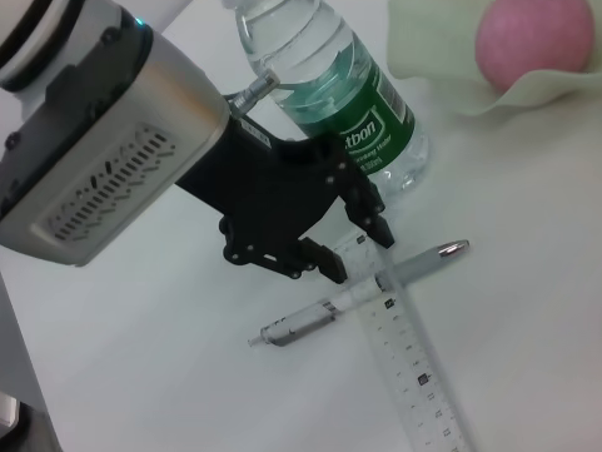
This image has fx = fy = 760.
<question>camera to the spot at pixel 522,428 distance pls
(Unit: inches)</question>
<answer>13.5 inches.</answer>
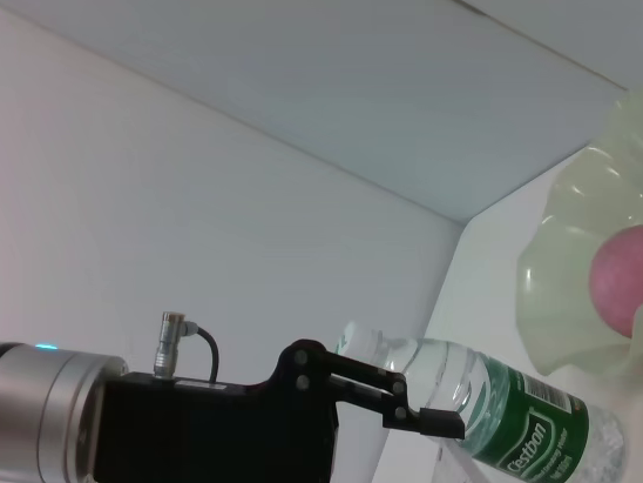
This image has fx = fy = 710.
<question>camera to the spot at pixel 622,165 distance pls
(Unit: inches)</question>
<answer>20.1 inches.</answer>
